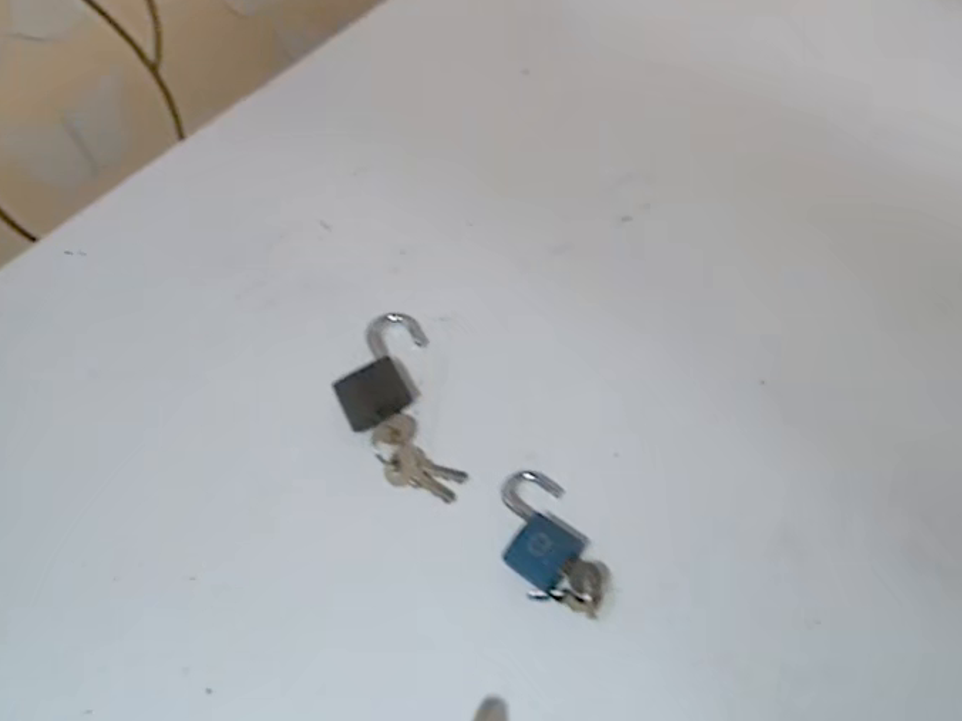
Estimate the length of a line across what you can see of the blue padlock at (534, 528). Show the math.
True span ≈ 6.6 cm
Edges: (508, 479), (579, 610)
Span in the image = √((579 - 508)² + (610 - 479)²) = 149 px
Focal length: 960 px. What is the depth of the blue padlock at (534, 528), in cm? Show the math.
Distance from the camera = focal length × true span / span in the image = 960 × 6.6 / 149 = 42.5 cm
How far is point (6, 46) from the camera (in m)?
0.64
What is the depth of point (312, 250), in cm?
56.5
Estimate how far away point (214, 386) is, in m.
0.51
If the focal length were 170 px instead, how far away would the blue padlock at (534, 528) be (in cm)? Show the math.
Distance from the camera = focal length × true span / span in the image = 170 × 6.6 / 149 = 7.5 cm
